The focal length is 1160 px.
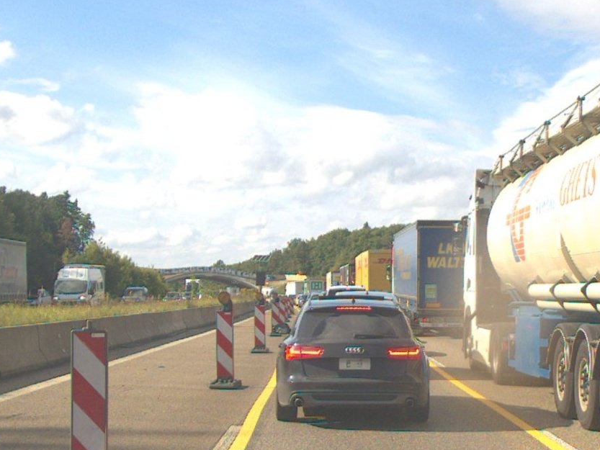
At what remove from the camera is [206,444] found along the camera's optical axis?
11.8m

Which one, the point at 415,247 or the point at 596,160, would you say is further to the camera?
the point at 415,247

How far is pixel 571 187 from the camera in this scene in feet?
45.8

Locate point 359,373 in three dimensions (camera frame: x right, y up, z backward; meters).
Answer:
(0.67, -1.60, -13.11)

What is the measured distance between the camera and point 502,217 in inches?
782

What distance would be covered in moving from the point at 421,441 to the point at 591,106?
428 centimetres

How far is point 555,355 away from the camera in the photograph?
15.1 m

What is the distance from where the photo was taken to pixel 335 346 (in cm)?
1324

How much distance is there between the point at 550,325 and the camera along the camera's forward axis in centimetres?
1581

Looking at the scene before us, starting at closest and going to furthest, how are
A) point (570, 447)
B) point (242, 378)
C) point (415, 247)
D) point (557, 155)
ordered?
1. point (570, 447)
2. point (557, 155)
3. point (242, 378)
4. point (415, 247)

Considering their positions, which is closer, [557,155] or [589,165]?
[589,165]

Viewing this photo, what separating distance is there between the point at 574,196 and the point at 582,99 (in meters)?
1.11

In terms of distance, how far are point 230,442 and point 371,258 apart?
56554 millimetres

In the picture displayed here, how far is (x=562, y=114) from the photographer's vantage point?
15154mm

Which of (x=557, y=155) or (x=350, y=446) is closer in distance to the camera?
(x=350, y=446)

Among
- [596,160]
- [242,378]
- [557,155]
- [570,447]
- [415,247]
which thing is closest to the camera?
[570,447]

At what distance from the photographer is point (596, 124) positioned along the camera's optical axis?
14.3m

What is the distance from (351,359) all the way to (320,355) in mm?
413

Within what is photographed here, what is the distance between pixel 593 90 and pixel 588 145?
119 centimetres

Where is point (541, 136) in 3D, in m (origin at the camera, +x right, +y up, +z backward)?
(3.40, 1.19, -16.31)

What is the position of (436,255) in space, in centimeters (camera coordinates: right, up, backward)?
(484, -101, -4097)

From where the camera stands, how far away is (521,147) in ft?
59.3

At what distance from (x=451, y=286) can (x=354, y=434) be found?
28.7m
